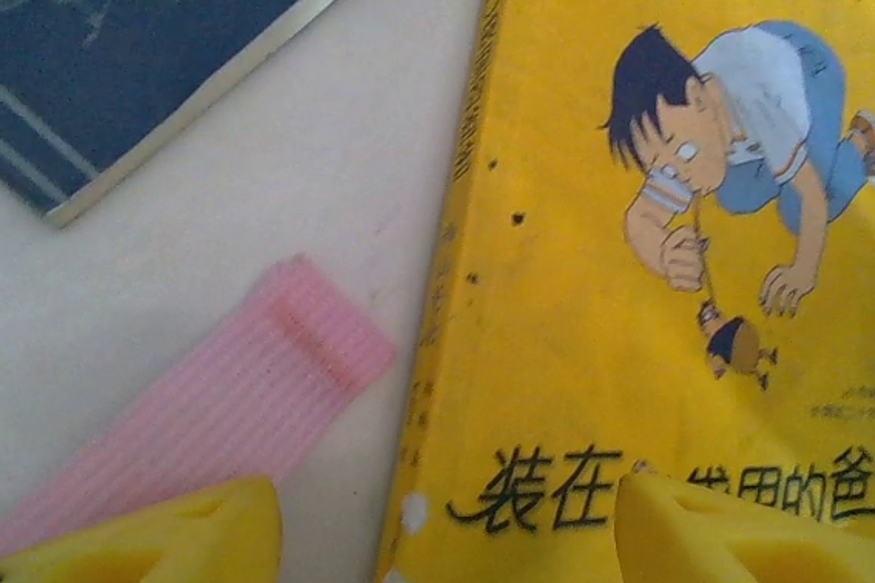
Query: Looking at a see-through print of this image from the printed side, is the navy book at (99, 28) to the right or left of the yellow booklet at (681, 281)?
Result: left
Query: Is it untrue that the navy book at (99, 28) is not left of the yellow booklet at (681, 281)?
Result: yes
